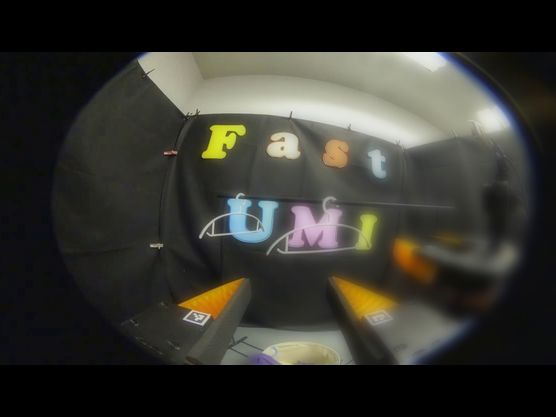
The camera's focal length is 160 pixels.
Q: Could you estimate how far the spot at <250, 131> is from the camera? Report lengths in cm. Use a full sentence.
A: The distance between the camera and the spot at <250, 131> comes out to 99.5 cm.
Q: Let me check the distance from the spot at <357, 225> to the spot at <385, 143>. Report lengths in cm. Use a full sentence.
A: The spot at <385, 143> lies at a distance from the spot at <357, 225> of about 88.9 cm.
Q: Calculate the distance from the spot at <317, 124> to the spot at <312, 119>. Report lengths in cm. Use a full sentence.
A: Taking depth into account, the spot at <317, 124> and the spot at <312, 119> are 17.2 cm apart.
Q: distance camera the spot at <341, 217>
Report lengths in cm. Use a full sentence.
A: Along the camera's viewing axis, the spot at <341, 217> is 101.7 cm out.
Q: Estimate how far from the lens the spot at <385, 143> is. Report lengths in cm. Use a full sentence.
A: The spot at <385, 143> sits 108.9 cm from the camera.
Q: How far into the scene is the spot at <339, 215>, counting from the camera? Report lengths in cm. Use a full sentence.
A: The camera is separated from the spot at <339, 215> by 101.1 cm.
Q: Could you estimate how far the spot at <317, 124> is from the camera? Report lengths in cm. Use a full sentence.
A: The distance between the lens and the spot at <317, 124> is 104.4 cm.
